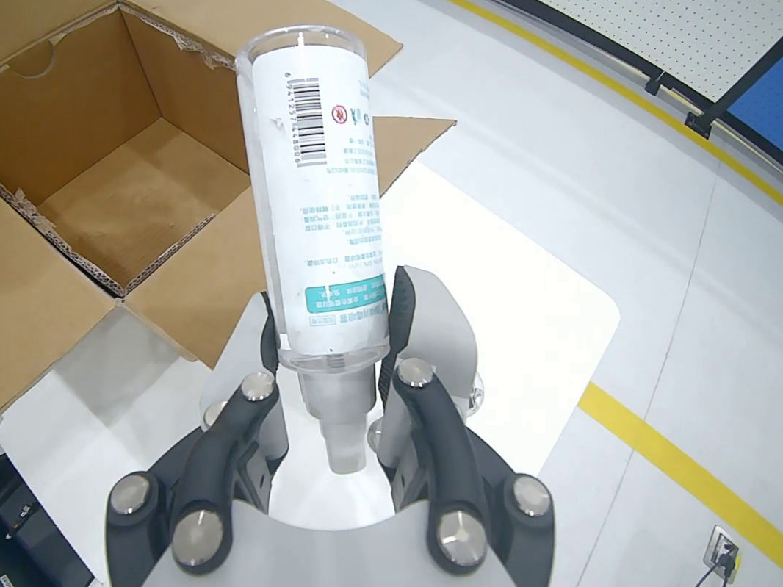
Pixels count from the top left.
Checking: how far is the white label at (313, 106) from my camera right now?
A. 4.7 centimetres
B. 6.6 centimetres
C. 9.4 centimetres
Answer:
C
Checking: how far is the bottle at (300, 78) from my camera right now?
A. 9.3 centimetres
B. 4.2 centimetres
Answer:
A
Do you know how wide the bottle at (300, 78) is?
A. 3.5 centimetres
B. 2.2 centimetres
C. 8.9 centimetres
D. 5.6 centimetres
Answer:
A
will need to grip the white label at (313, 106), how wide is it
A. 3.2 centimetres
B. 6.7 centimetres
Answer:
A
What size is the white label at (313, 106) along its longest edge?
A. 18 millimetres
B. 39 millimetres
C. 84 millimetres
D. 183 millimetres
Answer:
C
